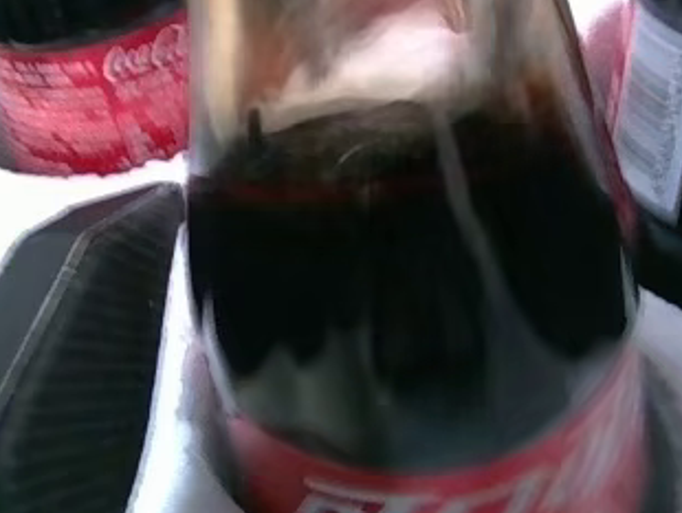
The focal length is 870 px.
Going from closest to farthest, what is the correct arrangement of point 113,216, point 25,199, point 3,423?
1. point 3,423
2. point 113,216
3. point 25,199

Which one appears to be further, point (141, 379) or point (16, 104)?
point (16, 104)

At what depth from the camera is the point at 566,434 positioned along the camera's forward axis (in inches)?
3.65

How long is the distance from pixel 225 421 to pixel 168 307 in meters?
0.015

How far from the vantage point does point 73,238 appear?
0.078m

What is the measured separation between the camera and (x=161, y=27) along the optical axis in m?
0.151

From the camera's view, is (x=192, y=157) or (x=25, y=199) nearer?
(x=192, y=157)

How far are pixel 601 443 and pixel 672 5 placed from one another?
2.75 inches

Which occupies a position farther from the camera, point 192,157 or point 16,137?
point 16,137

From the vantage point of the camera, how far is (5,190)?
0.153m

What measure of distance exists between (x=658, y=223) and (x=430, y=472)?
0.076m

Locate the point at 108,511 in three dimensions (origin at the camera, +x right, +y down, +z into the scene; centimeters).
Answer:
(-2.0, 2.2, 7.8)

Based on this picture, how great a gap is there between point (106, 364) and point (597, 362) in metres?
0.050

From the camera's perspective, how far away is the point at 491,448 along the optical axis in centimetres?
8.8

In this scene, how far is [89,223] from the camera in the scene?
0.082 m

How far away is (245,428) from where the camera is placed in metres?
0.095

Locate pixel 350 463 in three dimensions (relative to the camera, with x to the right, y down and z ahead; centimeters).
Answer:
(0.1, 2.0, 8.9)

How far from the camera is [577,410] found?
9.3cm

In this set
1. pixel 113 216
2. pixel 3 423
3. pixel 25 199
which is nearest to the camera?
pixel 3 423

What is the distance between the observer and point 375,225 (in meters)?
0.080

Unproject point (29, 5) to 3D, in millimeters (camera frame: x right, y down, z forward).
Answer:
(-53, -43, 143)
